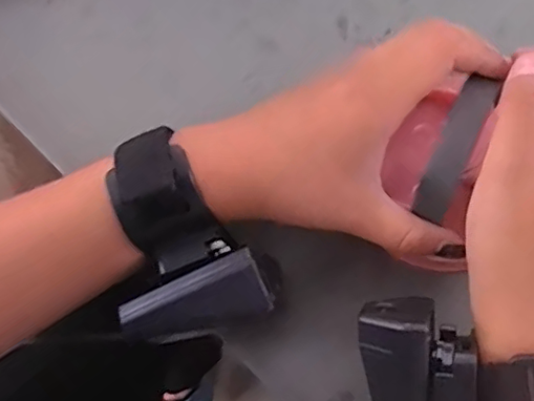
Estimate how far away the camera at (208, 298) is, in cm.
28.1
